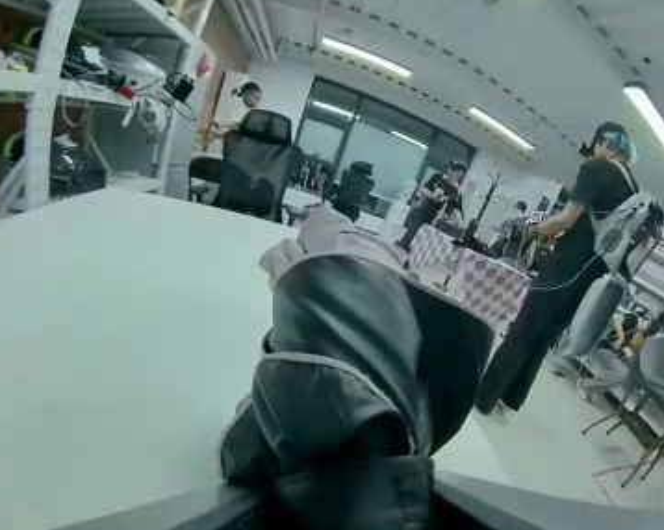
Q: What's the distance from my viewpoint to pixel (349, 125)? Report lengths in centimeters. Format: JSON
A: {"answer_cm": 528}
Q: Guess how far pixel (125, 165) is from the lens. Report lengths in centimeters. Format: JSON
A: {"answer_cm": 157}
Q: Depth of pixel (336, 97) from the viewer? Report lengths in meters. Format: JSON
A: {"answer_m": 5.10}
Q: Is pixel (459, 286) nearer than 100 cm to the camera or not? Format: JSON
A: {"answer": false}
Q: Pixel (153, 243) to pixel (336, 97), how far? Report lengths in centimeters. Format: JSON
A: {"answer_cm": 567}
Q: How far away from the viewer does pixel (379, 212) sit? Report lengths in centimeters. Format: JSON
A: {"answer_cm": 586}
